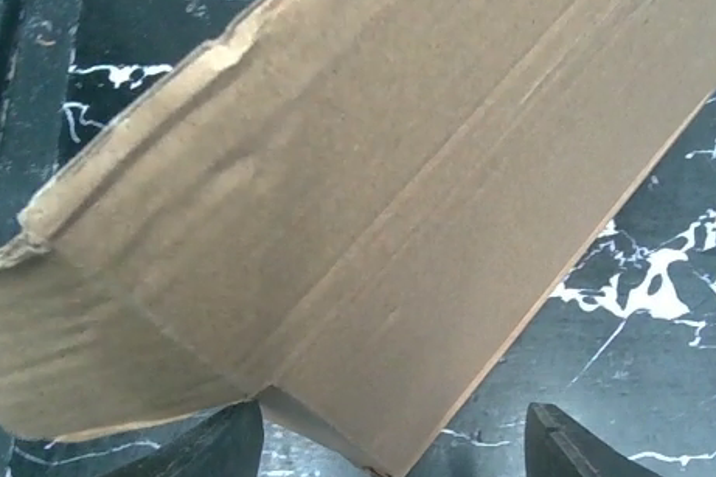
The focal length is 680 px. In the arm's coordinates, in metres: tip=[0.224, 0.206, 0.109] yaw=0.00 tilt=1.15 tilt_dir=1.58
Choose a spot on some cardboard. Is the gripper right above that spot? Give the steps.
Cardboard: pixel (305, 238)
Where the gripper would land: (401, 450)
Offset right in the image ≈ -0.013 m
Offset up in the image ≈ 0.027 m
Image right, in the arm's axes = (cos(yaw), sin(yaw)) = (cos(0.00), sin(0.00)) = (1.000, 0.000)
Image up, in the arm's axes = (-sin(yaw), cos(yaw)) = (0.000, 1.000)
Move = offset right × image right + offset up × image up = -0.013 × (1.000, 0.000) + 0.027 × (0.000, 1.000) = (-0.013, 0.027) m
New position = tip + move = (0.224, 0.206) + (-0.013, 0.027) = (0.211, 0.233) m
Length of the move = √((-0.013)² + 0.027²) = 0.030 m
Lined up (within 0.02 m)? 0.030 ≥ 0.02, so no
